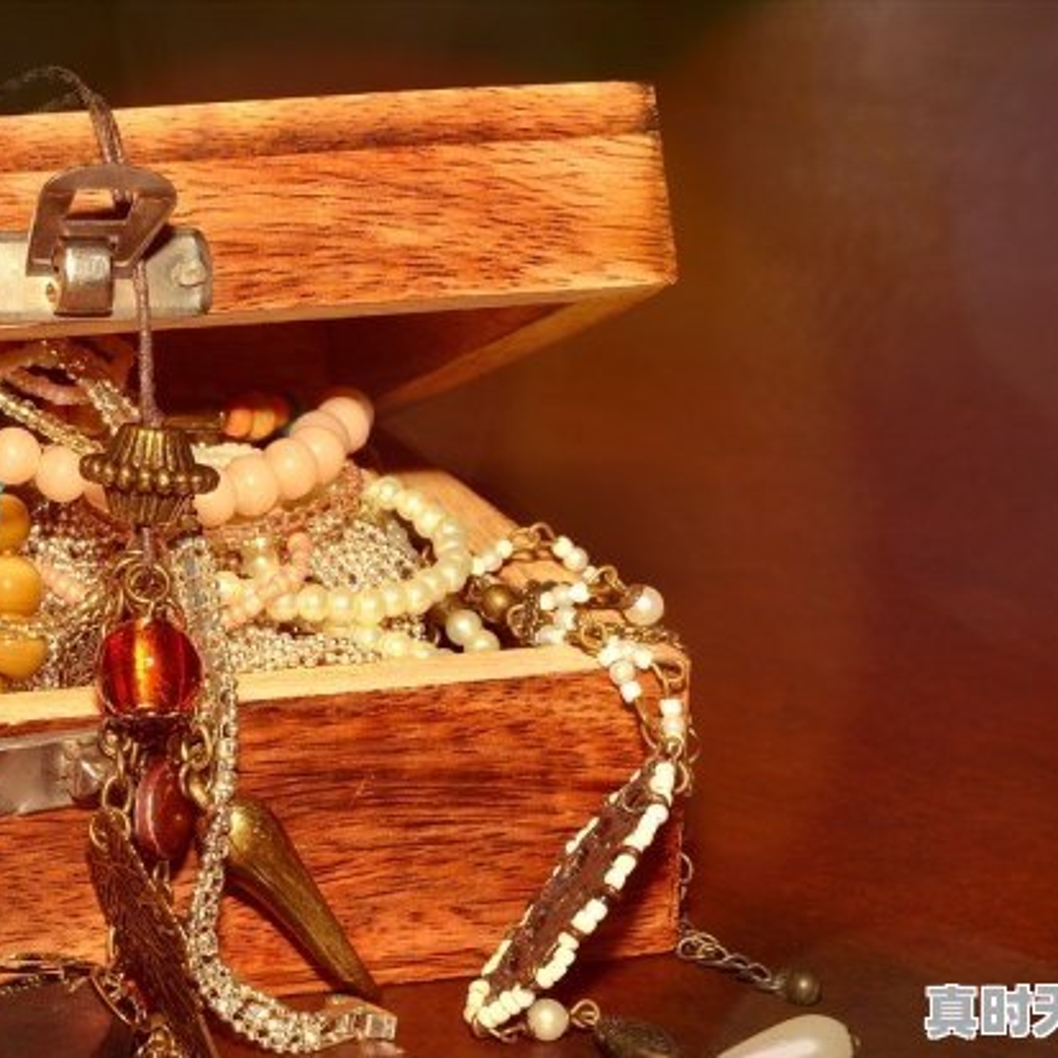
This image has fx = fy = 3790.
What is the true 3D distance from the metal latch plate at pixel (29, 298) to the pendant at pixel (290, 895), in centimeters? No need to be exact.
9

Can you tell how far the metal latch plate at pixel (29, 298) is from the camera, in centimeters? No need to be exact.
49

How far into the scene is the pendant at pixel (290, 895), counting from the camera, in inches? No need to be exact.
20

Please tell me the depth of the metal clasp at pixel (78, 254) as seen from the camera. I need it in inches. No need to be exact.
19

